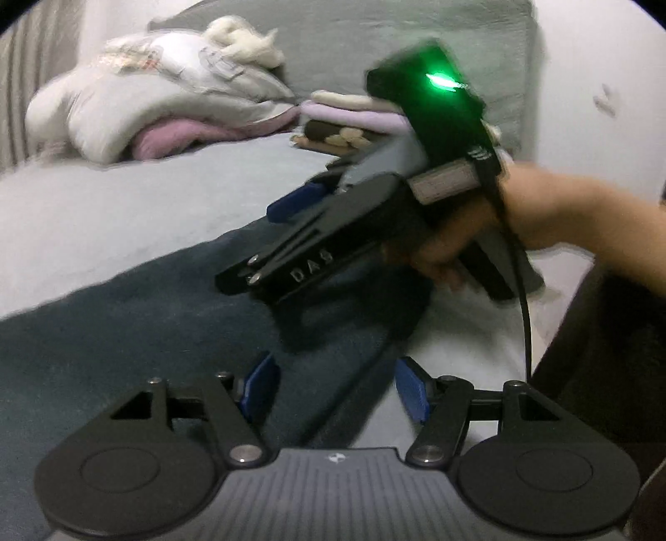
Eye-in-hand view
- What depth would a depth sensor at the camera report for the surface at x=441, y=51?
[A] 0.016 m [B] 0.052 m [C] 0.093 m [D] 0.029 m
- [C] 0.093 m
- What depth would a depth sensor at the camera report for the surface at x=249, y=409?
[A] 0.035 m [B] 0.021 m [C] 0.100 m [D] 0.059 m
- [C] 0.100 m
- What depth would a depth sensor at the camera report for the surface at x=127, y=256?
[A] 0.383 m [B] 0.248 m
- [B] 0.248 m
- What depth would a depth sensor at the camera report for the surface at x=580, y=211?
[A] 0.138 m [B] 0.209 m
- [A] 0.138 m
